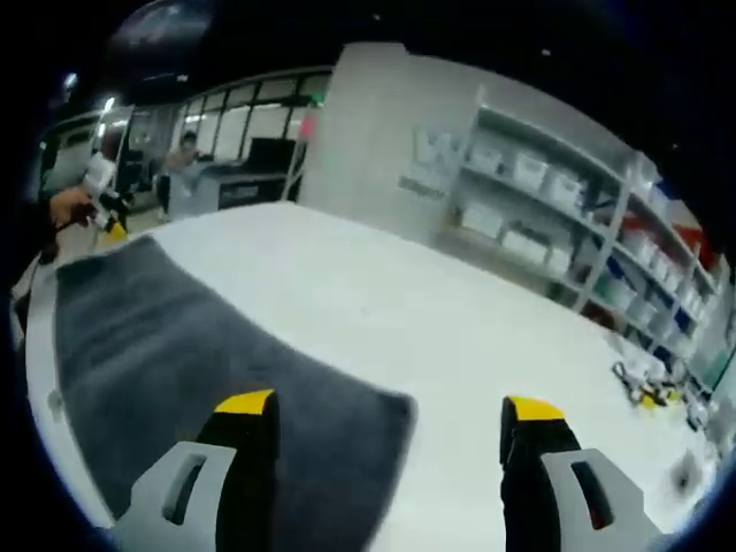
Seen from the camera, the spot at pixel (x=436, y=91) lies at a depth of 226.6 cm.
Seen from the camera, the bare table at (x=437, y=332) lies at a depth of 44.0 cm.
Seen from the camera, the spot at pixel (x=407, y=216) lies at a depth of 299.9 cm.
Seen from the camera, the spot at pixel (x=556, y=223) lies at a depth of 232.6 cm.
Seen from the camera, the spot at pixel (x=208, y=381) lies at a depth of 20.8 cm.
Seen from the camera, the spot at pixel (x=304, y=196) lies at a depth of 325.8 cm.
